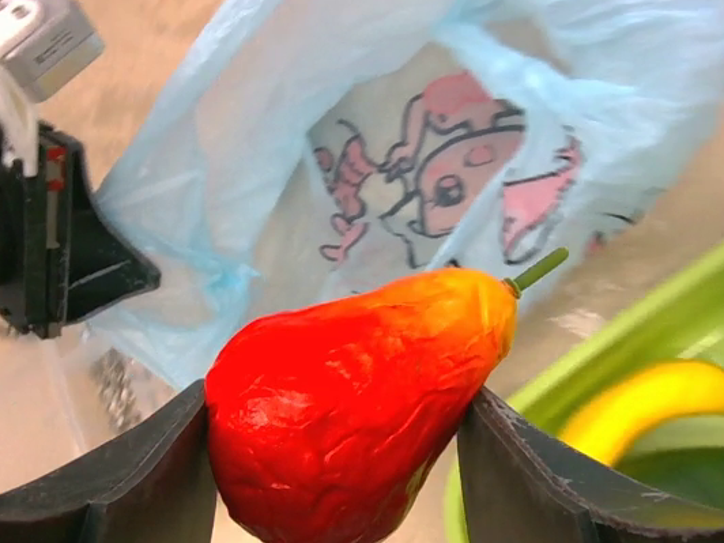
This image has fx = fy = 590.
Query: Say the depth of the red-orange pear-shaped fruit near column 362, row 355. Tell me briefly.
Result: Roughly 11.5cm from the viewpoint.
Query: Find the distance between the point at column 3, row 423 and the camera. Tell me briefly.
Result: Approximately 50.7cm.
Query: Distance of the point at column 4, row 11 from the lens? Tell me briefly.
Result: 24.1cm.
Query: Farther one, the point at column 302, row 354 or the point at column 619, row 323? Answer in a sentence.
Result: It's the point at column 619, row 323.
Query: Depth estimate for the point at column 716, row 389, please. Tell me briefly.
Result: About 31.0cm from the camera.
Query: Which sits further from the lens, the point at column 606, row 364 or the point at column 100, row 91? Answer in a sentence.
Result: That's the point at column 100, row 91.
